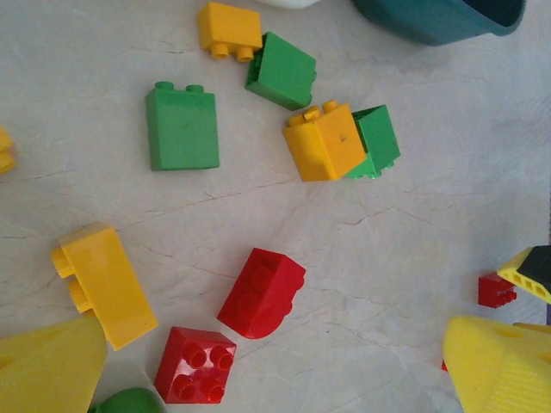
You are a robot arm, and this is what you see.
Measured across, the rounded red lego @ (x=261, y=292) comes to 3.6 cm.
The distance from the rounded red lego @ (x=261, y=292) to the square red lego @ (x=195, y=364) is 4.7 cm.
